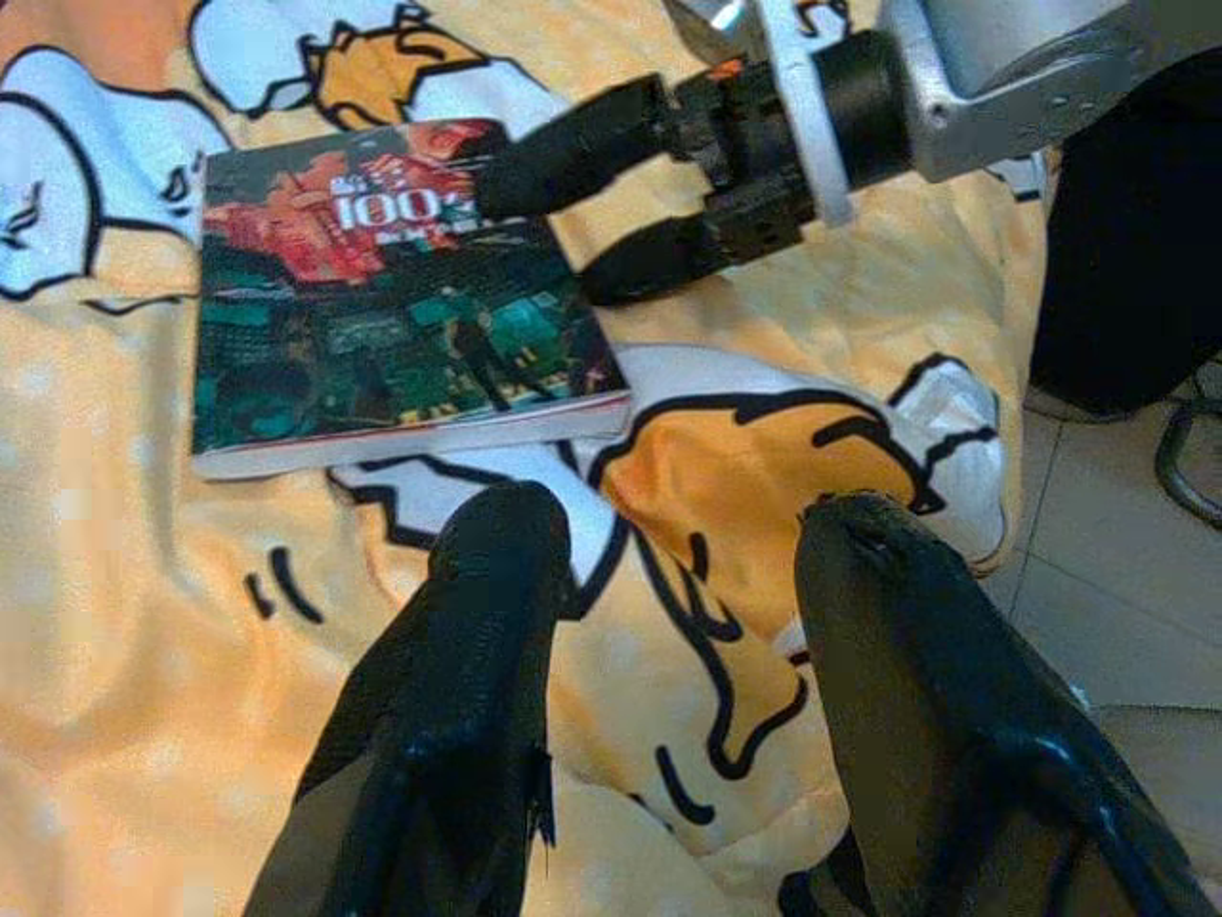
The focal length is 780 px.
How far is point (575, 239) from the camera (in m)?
0.339
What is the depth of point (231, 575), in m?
0.222
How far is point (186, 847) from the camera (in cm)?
20.0
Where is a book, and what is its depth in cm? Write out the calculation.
Pixel: (384, 323)
Edge pixels: (198, 316), (570, 271)
Size in the image = sqrt((570 - 198)^2 + (316 - 271)^2) = 375 px
Actual size: about 13.5 cm
Distance = focal length * actual size / size in the image = 780 * 13.5 / 375 = 28.1 cm
